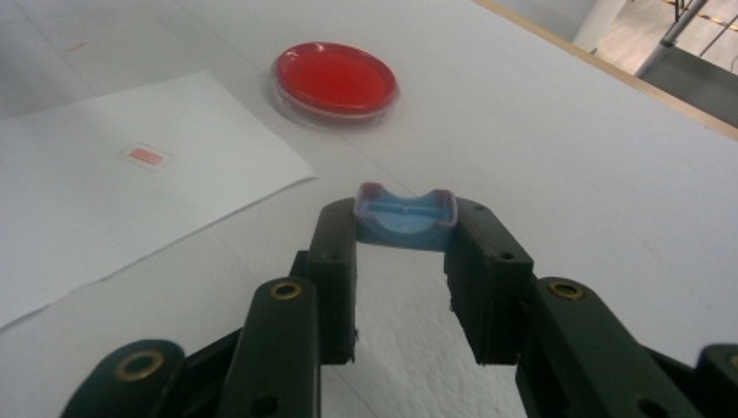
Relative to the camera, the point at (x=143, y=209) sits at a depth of 6.3 inches.
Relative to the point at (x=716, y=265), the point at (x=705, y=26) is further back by 49.4 inches.
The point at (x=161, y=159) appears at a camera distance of 7.1 inches.
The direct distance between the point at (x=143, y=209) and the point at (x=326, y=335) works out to 5.1 inches.
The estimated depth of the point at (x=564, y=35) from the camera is 58.0 inches.
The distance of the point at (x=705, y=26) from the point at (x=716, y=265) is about 72.3 inches.
